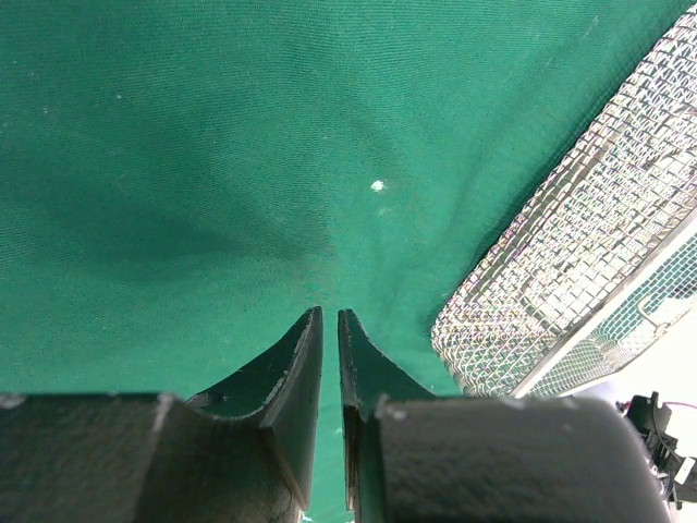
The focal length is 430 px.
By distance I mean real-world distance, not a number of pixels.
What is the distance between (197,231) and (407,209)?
0.091m

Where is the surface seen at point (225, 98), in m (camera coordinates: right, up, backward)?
(-0.032, 0.045, -0.115)

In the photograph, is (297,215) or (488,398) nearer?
(488,398)

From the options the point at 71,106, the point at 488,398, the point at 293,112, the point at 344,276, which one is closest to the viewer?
the point at 488,398

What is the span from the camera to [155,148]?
0.374ft

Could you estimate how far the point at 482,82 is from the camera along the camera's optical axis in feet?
0.523

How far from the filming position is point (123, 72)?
9.8 centimetres

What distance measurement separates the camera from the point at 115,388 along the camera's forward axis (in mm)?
168

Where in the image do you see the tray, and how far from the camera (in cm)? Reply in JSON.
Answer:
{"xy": [577, 283], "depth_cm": 20.8}

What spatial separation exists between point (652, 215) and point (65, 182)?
221 mm

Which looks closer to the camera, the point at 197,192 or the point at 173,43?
the point at 173,43

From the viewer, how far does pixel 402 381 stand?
8.3cm

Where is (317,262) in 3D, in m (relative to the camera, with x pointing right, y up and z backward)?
(-0.012, 0.002, -0.179)

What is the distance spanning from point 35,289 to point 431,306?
7.94 inches

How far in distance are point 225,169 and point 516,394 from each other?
18.2 cm

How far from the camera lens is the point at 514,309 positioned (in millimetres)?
231

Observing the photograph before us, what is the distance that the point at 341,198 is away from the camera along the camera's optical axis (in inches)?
6.38

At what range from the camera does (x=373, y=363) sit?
9.3cm
